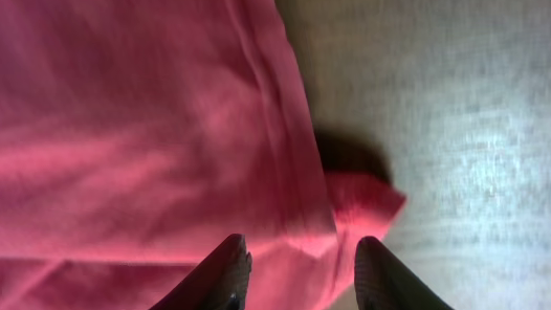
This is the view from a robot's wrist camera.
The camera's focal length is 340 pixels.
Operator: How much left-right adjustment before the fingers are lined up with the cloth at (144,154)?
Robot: 5.2 cm left
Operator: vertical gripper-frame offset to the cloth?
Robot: 1.6 cm up
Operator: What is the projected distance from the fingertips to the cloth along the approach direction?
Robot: 2.7 cm
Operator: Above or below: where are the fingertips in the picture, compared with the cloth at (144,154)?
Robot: below
